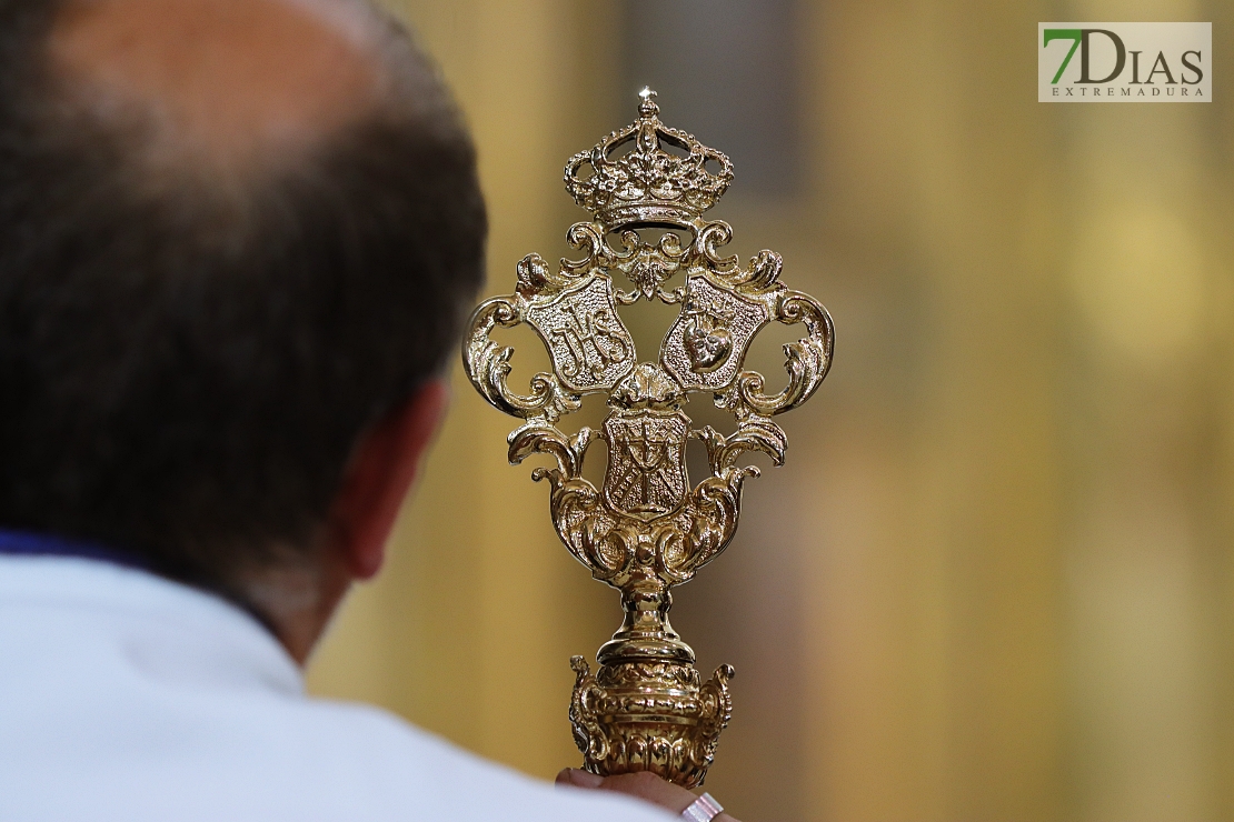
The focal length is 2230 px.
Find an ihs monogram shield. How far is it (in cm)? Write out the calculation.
Pixel: (585, 336)
Endpoints: (564, 292), (609, 387)
Size in the image = √((609 - 564)² + (387 - 292)²) = 105 px
Actual size ≈ 4.1 cm
Distance = focal length · actual size / size in the image = 2230 · 4.1 / 105 = 87.1 cm
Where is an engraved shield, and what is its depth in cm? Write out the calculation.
Pixel: (709, 336)
Endpoints: (683, 386), (733, 293)
Size in the image = √((733 - 683)² + (386 - 293)²) = 106 px
Actual size ≈ 4.0 cm
Distance = focal length · actual size / size in the image = 2230 · 4.0 / 106 = 84.2 cm
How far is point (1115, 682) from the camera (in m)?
0.965
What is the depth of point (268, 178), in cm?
47.9
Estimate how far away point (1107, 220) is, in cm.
97.9
